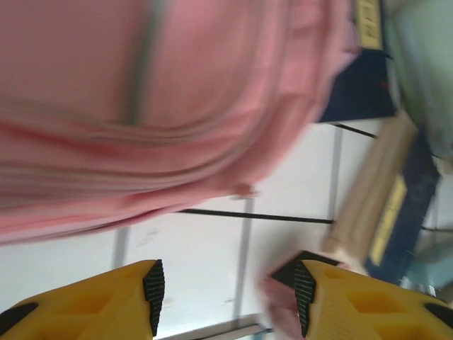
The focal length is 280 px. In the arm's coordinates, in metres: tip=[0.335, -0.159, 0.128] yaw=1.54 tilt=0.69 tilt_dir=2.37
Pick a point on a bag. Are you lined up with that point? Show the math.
Bag: pixel (145, 109)
Going straight down, the gripper lands at: (147, 224)
Gap right in the picture ≈ -0.006 m
Gap up in the picture ≈ 0.077 m
Picture right, in the arm's axes = (cos(yaw), sin(yaw)) = (cos(1.54), sin(1.54)) = (0.031, 1.000)
Picture up, in the arm's axes = (-sin(yaw), cos(yaw)) = (-1.000, 0.031)
Move = gap right × picture right + gap up × picture up = -0.006 × (0.031, 1.000) + 0.077 × (-1.000, 0.031) = (-0.077, -0.004) m
Target = tip + move = (0.335, -0.159) + (-0.077, -0.004) = (0.258, -0.163) m
Length of the move = √((-0.077)² + (-0.004)²) = 0.077 m
Lined up (within 0.02 m)? 0.077 ≥ 0.02, so no
